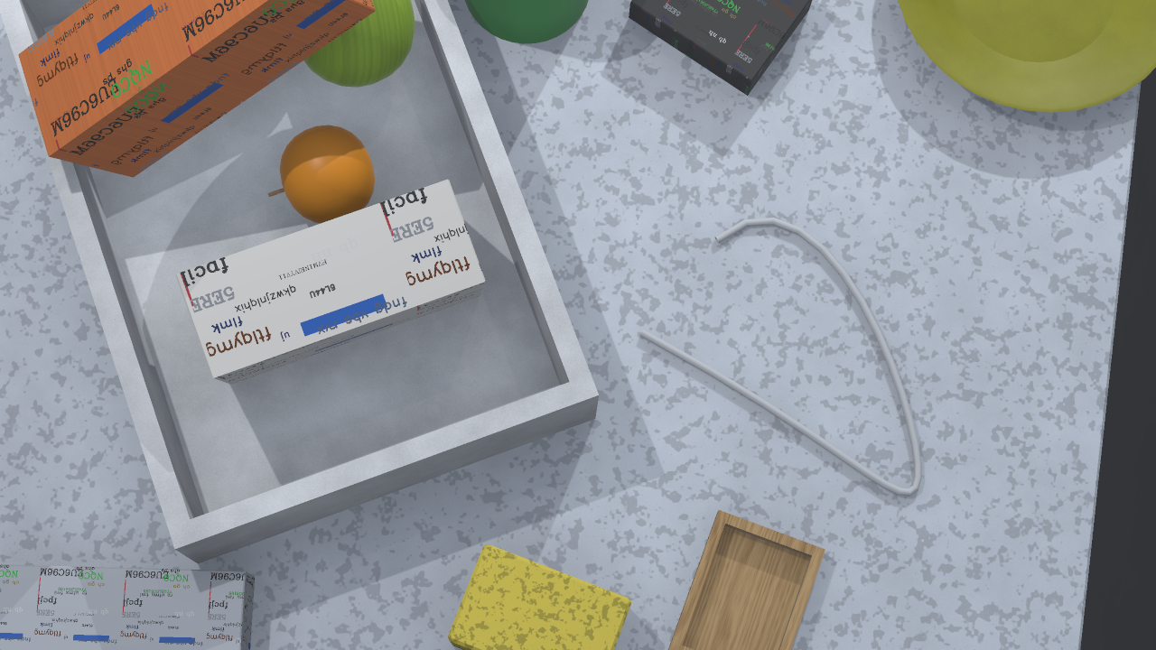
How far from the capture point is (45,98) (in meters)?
1.113

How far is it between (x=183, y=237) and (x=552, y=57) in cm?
26.5

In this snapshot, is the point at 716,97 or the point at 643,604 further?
the point at 716,97

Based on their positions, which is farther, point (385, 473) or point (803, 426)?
point (803, 426)

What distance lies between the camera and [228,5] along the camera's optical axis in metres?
1.049

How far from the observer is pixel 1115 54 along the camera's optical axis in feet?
4.070

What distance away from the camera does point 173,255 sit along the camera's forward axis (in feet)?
3.957

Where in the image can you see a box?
[331,283]

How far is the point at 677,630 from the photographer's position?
1148 millimetres

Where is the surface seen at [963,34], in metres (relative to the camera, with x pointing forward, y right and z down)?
(1.247, 0.252, -0.190)

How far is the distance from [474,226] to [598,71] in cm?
13.3

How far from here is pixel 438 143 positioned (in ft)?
4.025

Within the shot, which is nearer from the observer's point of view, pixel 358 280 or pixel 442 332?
pixel 358 280

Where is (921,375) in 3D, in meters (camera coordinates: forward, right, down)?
(1.200, 0.217, 0.032)

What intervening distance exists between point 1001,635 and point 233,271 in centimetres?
51.2

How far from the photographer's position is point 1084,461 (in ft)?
3.901

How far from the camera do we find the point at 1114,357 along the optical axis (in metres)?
1.485

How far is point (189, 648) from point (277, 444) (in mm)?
139
